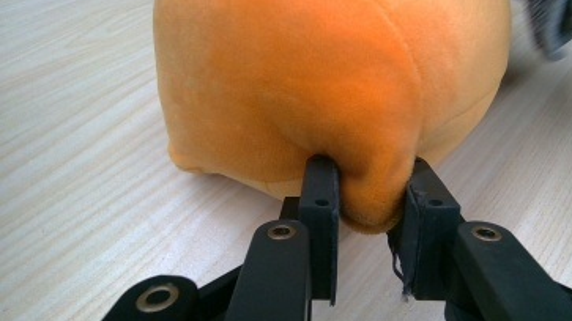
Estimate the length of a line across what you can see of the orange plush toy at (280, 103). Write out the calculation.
Physical size ~ 10.0 cm
Endpoints: (163, 103), (489, 103)
Size in pixels = 489 - 163 = 326 px
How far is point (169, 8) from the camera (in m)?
0.087
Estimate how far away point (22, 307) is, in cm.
12.6
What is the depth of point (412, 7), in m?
0.078
